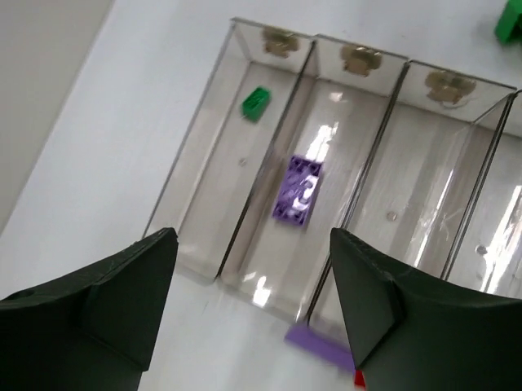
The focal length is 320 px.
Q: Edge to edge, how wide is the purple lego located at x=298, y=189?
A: approx. 0.033 meters
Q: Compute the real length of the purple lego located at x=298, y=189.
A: approx. 0.063 meters
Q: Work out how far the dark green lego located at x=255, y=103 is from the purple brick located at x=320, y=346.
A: approx. 0.239 meters
